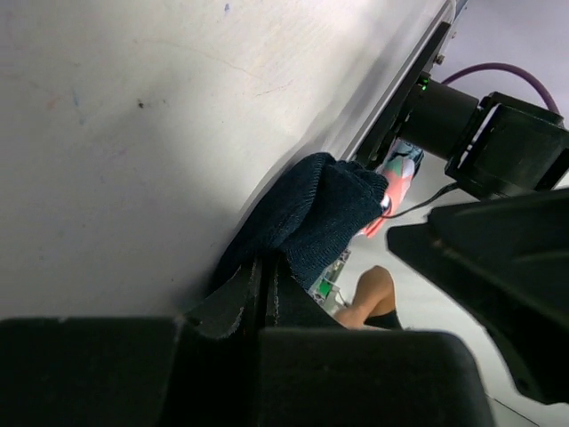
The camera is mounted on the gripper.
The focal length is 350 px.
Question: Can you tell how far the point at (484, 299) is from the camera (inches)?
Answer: 7.1 inches.

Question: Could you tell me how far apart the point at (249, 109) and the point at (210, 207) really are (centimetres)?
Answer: 2.9 centimetres.

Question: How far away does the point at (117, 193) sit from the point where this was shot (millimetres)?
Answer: 62 millimetres.

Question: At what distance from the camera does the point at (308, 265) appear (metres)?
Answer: 0.144 metres.

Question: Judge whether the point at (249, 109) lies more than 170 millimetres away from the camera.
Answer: No.

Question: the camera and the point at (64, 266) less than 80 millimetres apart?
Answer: Yes.

